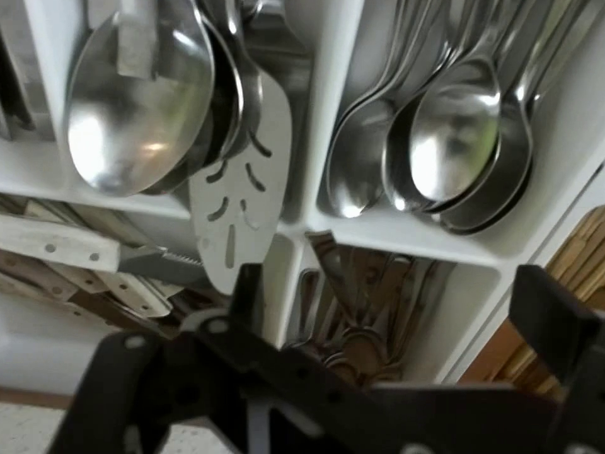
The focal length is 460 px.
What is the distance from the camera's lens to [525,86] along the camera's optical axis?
0.218 metres

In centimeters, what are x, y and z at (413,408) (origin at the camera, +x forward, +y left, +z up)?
(8.6, -2.1, -3.4)

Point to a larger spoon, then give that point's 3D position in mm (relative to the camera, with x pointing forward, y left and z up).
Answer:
(141, 120), at (200, 70, 46)

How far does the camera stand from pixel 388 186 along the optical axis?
9.51 inches

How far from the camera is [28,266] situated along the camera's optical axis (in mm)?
307

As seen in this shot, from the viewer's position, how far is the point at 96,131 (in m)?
0.199

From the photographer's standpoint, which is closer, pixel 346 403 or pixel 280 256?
pixel 346 403

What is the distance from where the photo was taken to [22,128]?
0.248 m

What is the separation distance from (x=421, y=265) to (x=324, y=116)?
0.492ft

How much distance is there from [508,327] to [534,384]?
0.077 m

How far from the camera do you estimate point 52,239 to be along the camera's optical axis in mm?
262

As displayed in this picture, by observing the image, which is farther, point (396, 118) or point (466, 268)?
point (466, 268)

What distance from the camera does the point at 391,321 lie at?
0.348 m

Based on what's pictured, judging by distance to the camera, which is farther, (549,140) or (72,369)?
(72,369)

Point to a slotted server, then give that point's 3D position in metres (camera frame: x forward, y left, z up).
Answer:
(245, 188), at (0.228, 0.028, 0.019)

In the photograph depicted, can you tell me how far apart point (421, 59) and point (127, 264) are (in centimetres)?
21.1

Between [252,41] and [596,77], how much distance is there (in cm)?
15.2

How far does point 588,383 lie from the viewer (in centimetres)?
8.9

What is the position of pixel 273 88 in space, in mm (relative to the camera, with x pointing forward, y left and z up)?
(220, 14, 66)
